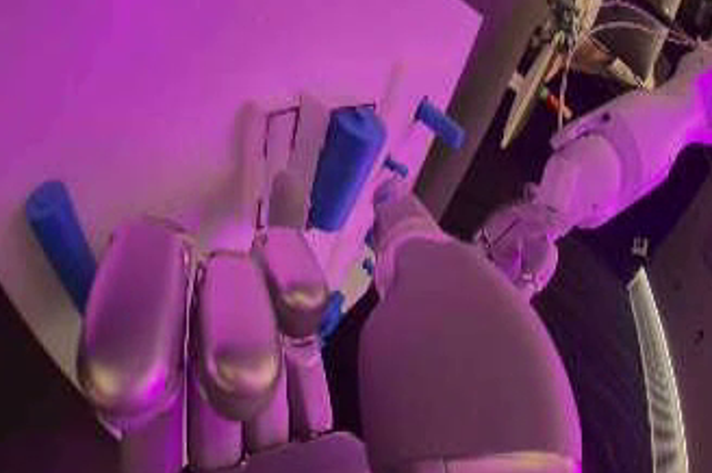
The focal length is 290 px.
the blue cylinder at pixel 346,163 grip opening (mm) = 30
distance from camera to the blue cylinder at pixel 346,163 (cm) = 14.8
